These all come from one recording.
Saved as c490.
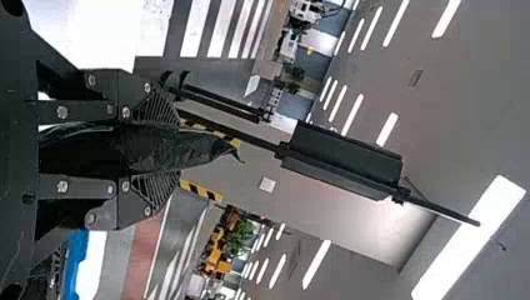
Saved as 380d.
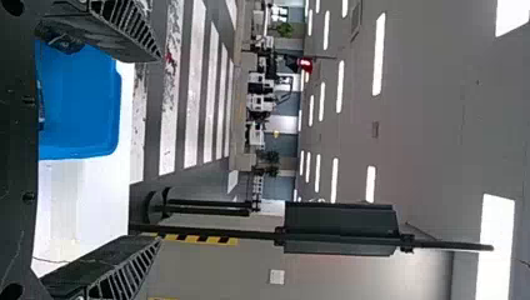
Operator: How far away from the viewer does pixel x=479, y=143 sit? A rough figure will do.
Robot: Estimated at 7 ft.
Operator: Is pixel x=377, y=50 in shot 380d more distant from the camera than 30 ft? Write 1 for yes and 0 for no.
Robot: 0
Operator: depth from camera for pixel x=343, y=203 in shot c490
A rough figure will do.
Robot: It's 8 ft away.
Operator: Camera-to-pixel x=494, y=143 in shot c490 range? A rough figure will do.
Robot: About 7 ft from the camera.
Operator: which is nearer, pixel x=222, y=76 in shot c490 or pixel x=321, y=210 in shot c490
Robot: Pixel x=321, y=210 in shot c490 is in front.
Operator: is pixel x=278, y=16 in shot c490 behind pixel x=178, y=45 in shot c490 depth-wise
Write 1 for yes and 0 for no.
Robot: 1
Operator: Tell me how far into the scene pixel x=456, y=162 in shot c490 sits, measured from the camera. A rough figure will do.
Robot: 8 ft.
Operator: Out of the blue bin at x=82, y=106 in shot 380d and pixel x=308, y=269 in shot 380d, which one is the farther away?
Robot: Pixel x=308, y=269 in shot 380d, I'd say.
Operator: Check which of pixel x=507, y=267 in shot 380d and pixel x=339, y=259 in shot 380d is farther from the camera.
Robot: My answer is pixel x=339, y=259 in shot 380d.
